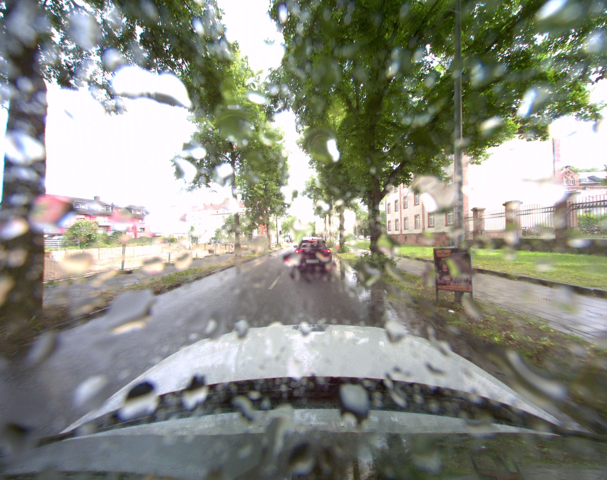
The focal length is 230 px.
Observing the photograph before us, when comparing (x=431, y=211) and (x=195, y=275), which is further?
(x=431, y=211)

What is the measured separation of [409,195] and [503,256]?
24523 millimetres

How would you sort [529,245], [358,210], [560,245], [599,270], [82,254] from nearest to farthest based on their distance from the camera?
[599,270], [560,245], [529,245], [358,210], [82,254]

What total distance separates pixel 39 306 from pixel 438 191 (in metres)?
31.3

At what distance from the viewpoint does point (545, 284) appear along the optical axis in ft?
20.1

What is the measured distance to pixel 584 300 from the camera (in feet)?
15.7

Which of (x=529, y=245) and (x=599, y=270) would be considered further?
(x=529, y=245)

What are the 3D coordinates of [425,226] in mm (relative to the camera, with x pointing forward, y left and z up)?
(30087, -15587, 1513)

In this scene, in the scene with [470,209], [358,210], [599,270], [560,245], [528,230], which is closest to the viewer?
[599,270]

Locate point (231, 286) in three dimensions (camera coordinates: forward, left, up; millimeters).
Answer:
(7724, 2588, -1609)

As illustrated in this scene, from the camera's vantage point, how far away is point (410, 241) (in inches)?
1358

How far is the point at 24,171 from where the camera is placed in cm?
420

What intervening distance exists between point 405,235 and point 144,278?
35266mm

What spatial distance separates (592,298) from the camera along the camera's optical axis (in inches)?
192

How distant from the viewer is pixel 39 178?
4.32 metres

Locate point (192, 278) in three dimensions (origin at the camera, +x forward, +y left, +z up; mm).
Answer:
(9276, 4697, -1620)

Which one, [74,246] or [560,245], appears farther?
[74,246]

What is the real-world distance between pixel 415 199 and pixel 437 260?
31.3 m

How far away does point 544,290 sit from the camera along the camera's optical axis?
564 cm

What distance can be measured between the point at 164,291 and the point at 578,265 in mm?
14555

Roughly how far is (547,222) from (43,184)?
33968 millimetres

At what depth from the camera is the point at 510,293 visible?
5454 mm

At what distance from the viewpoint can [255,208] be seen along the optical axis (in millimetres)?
29431
